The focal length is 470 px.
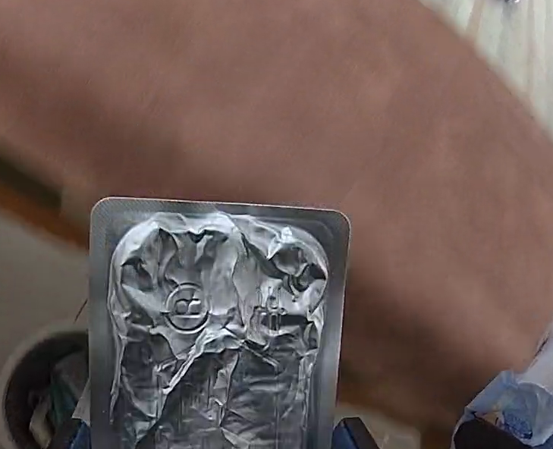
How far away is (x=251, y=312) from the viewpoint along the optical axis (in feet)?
0.362

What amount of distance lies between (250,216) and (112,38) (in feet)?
0.536

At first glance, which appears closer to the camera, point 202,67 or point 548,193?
point 202,67

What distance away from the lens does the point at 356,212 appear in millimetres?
256

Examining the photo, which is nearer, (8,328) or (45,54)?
(45,54)

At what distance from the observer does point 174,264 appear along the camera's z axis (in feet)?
0.361

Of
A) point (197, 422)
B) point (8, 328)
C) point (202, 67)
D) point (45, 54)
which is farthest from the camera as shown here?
point (8, 328)

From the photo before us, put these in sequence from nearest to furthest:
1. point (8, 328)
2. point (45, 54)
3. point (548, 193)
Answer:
point (45, 54), point (548, 193), point (8, 328)

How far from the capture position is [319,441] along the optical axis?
10.8 centimetres

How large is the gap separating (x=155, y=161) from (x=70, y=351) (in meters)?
0.610

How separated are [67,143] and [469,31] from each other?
36.5 cm

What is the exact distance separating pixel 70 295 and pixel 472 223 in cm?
77.3

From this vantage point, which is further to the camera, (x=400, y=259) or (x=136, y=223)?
(x=400, y=259)

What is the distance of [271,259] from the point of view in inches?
4.48

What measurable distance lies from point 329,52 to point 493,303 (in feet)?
0.648

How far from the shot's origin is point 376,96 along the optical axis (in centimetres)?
29.1

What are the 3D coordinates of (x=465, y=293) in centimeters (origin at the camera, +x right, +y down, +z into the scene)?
(12.4, 4.1, 28.2)

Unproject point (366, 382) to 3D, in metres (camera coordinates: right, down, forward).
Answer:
(0.060, 0.100, 0.284)

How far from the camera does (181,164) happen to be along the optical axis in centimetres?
22.0

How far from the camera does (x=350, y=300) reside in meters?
0.252

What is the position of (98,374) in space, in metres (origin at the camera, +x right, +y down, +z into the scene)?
(-0.043, 0.036, 0.102)

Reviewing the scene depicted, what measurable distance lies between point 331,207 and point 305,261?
0.451 feet

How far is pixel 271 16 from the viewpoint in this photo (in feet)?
0.894
